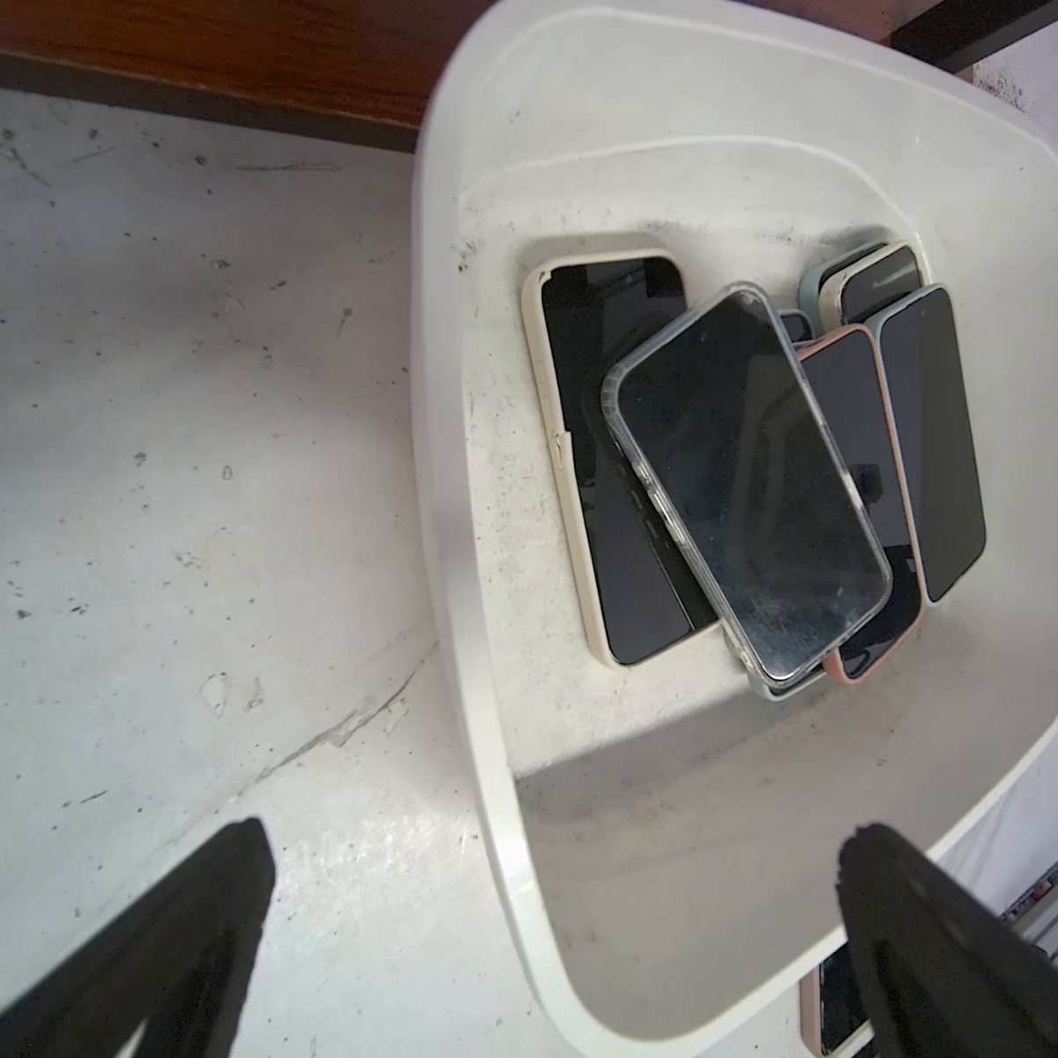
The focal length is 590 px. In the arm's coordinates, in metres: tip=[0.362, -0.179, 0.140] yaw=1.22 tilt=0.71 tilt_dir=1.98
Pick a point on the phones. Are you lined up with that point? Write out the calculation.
Phones: at (740, 477)
Going straight down, the gripper lands at: (470, 770)
Error right in the picture: about 0.139 m
Error up in the picture: about 0.067 m
Picture right, in the arm's axes = (cos(yaw), sin(yaw)) = (cos(1.22), sin(1.22)) = (0.344, 0.939)
Picture up, in the arm's axes = (-sin(yaw), cos(yaw)) = (-0.939, 0.344)
Move = error right * picture right + error up * picture up = 0.139 * (0.344, 0.939) + 0.067 * (-0.939, 0.344) = (-0.015, 0.154) m
New position = tip + move = (0.362, -0.179) + (-0.015, 0.154) = (0.347, -0.025) m
Length of the move = sqrt((-0.015)^2 + 0.154^2) = 0.155 m
Lined up (within 0.02 m)? 0.155 >= 0.02, so no
